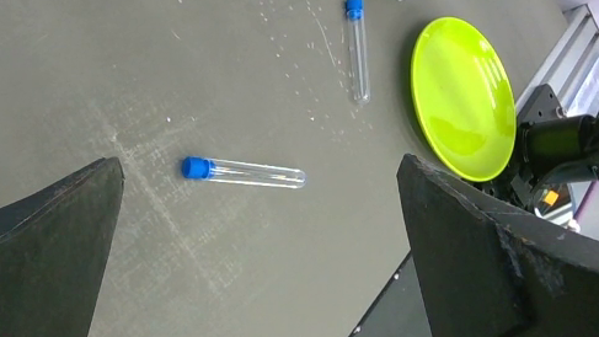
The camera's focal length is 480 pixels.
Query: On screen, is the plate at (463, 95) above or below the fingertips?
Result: above
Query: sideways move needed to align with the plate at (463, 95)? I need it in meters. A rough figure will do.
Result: 0.19 meters right
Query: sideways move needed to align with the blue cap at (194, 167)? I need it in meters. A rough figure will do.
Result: 0.04 meters left
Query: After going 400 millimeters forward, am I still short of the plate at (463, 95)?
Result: no
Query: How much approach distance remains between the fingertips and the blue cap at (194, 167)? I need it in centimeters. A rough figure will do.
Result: 7 centimeters
